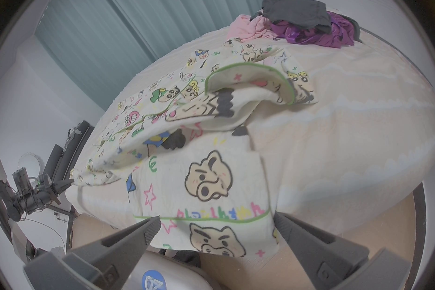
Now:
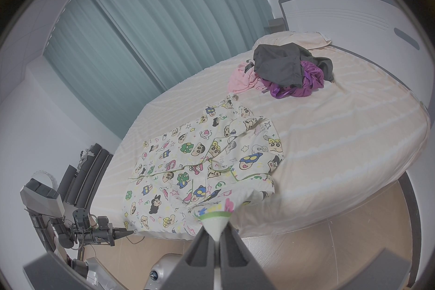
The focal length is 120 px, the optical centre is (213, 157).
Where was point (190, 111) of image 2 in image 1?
[176, 66]
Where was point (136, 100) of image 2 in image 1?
[126, 71]
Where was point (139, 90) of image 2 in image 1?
[130, 60]
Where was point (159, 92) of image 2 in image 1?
[151, 62]
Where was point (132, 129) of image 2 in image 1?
[115, 99]
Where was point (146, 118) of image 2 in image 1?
[130, 86]
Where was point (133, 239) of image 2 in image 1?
hidden
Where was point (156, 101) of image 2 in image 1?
[146, 69]
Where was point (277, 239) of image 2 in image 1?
hidden
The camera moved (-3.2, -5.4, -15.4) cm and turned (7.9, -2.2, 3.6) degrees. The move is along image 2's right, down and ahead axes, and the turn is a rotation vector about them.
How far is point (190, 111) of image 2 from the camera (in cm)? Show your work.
In image 1: (176, 66)
Lens distortion: too large to triangulate
Estimated depth ≈ 59.5 cm
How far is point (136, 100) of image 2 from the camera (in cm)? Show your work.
In image 1: (126, 71)
Lens distortion: too large to triangulate
Estimated depth ≈ 159.0 cm
